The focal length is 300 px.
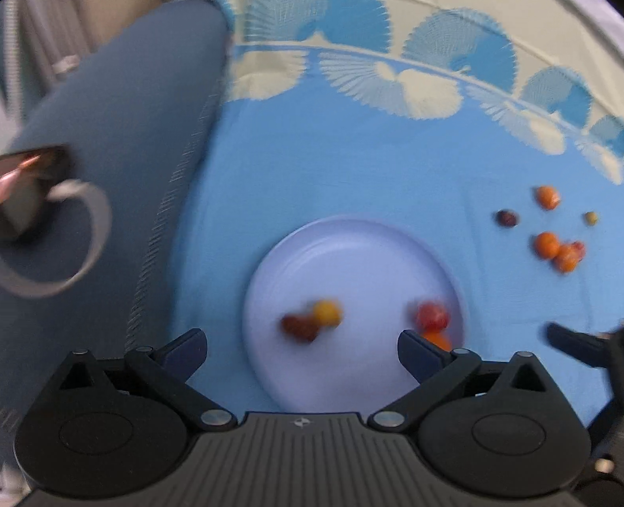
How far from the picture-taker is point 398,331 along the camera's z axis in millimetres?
258

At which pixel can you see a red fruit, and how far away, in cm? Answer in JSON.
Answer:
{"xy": [432, 316], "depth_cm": 24.7}

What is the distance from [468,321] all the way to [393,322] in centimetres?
8.7

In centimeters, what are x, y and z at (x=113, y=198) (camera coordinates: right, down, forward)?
(-15.0, -4.3, 18.4)

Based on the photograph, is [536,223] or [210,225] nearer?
[210,225]

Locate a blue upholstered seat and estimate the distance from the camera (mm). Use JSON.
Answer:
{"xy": [115, 135], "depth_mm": 192}

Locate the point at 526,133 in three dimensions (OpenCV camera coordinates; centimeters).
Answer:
(43.4, -24.4, 43.9)

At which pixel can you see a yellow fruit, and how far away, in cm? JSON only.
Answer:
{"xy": [327, 313], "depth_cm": 24.3}

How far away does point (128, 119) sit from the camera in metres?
0.205

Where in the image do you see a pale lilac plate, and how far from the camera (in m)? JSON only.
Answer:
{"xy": [353, 250], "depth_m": 0.291}

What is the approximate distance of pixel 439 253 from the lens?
0.309 metres

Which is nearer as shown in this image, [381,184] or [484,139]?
[381,184]

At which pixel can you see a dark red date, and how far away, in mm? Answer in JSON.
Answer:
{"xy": [299, 328], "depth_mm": 240}

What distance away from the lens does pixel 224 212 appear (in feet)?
1.007

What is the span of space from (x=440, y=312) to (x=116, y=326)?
0.274 meters

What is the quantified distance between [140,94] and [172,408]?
0.286 meters

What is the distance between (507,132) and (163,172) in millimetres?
566

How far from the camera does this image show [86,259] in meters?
0.148

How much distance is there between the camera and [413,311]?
0.873 ft

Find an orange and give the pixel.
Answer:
[438, 340]

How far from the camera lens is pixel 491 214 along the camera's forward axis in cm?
34.0

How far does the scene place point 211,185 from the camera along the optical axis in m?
0.319

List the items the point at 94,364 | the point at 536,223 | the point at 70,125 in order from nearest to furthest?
the point at 94,364
the point at 70,125
the point at 536,223
